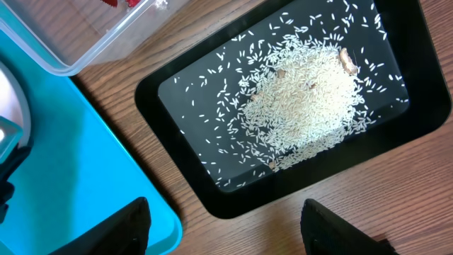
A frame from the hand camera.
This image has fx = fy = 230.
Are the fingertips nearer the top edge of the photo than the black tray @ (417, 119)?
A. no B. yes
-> A.
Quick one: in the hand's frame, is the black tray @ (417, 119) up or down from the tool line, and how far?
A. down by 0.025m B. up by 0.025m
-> A.
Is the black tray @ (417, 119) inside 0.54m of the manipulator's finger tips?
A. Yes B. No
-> A.
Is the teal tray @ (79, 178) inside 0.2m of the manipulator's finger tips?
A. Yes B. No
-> B.
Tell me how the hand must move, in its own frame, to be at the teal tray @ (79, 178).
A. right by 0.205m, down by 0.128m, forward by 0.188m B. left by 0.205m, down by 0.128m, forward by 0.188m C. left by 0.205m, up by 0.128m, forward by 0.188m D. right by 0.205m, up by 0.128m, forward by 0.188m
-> B.
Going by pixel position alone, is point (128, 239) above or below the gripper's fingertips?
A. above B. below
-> B.
